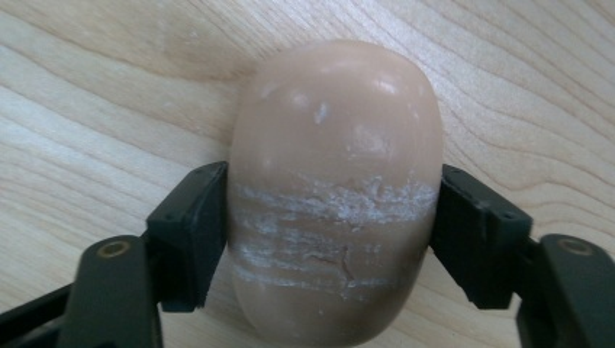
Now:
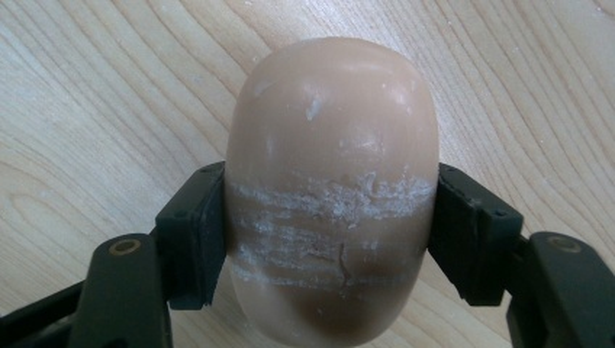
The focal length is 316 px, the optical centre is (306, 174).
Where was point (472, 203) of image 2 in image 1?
on the gripper
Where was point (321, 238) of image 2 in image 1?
moved
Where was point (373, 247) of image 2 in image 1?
moved
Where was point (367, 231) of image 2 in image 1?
moved
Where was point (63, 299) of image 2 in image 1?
on the gripper
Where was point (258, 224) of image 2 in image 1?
moved
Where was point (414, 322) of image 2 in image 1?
hidden
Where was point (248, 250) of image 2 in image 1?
moved
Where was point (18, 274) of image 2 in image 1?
out of view
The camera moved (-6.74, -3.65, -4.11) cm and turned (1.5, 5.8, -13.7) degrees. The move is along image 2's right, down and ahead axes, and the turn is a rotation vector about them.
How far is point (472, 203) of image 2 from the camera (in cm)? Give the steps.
Same point in image 1: it moves with the camera, so can't triangulate
Depth ≈ 7.2 cm
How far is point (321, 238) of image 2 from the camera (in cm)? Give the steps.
Same point in image 1: it moved, so can't triangulate
Depth ≈ 6.9 cm
